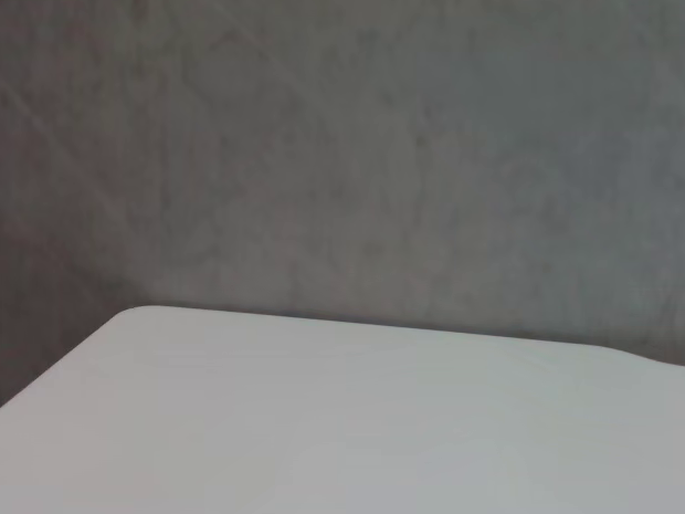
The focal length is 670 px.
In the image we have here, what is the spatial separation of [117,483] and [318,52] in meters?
0.322

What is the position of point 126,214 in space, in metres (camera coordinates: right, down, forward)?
(-0.180, -0.035, 0.562)

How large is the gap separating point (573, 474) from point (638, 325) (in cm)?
21.0

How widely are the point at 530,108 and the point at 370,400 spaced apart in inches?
9.40

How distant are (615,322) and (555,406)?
0.134m

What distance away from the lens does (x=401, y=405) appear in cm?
43.1

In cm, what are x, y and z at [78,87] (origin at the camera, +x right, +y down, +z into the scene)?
(-20.6, -13.3, 53.1)

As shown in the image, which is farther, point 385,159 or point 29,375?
point 29,375

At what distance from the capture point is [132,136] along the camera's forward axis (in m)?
0.538

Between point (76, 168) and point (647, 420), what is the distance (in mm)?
462

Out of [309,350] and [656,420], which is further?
[309,350]

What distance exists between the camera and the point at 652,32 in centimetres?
46.3

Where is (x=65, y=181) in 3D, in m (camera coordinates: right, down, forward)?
(-0.229, -0.062, 0.559)

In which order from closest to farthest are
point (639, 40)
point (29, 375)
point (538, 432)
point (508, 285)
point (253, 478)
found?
point (253, 478), point (538, 432), point (639, 40), point (508, 285), point (29, 375)

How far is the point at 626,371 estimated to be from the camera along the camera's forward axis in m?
0.491

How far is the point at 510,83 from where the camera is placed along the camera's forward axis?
0.487 meters

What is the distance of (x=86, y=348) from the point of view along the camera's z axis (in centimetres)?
49.1

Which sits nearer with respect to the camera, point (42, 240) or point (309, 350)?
point (309, 350)

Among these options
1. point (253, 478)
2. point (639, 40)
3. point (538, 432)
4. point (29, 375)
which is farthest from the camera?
point (29, 375)

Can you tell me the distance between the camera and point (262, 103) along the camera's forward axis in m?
0.515

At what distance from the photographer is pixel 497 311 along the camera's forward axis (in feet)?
1.797

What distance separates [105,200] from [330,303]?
0.674ft

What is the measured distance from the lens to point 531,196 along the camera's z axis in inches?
20.15
